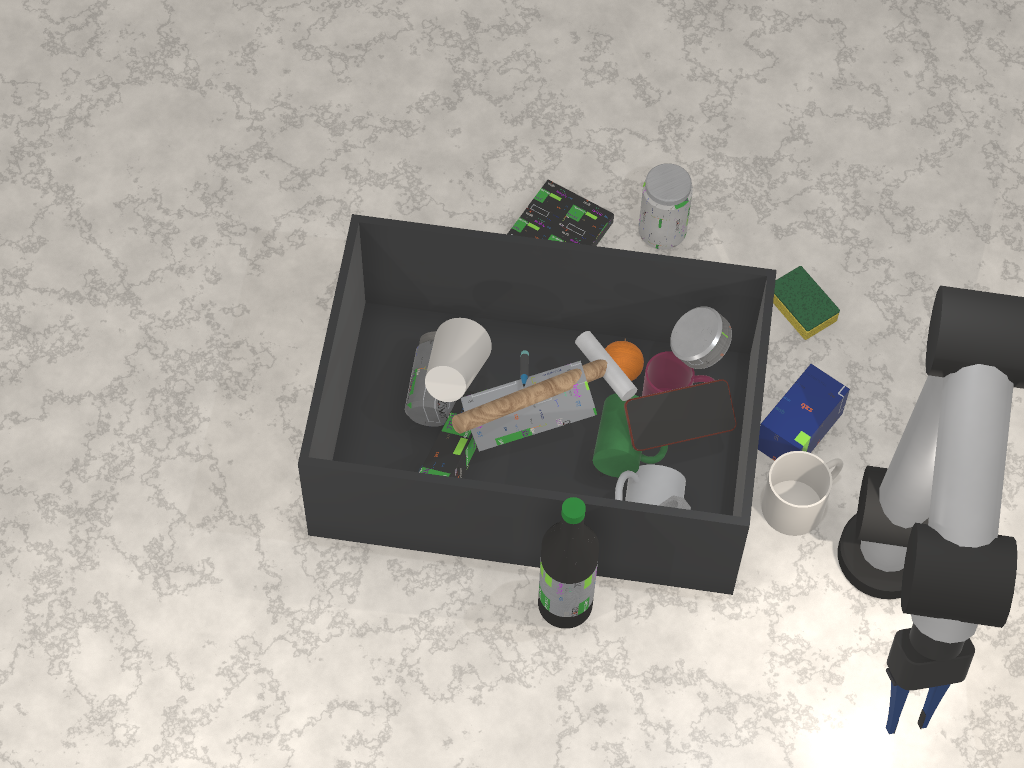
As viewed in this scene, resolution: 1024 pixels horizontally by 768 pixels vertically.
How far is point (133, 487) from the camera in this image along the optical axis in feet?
10.53

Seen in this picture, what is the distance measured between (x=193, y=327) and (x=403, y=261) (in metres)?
0.34

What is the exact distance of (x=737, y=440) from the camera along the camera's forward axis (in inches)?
128.25

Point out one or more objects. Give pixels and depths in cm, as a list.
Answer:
- mug (798, 492): 321.7 cm
- cup (456, 358): 310.6 cm

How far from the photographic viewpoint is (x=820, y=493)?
3.20 m

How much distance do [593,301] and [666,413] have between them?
23.0 centimetres

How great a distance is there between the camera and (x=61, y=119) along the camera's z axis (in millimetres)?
3520

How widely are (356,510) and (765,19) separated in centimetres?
112.6

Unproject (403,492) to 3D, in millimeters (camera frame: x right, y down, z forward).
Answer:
(-145, 145, 3013)

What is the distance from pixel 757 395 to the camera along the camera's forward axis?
304.6 centimetres

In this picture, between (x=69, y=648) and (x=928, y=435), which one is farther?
(x=69, y=648)

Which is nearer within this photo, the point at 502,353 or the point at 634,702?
the point at 634,702

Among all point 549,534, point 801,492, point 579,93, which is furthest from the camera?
point 579,93

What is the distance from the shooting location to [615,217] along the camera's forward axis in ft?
11.30

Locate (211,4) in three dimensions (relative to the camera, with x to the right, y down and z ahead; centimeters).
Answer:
(-48.4, -61.1, 363.4)

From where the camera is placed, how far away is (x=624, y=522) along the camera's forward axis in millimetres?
2994

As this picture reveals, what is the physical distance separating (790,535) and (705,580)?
15.7 centimetres

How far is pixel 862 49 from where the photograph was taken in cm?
360.9
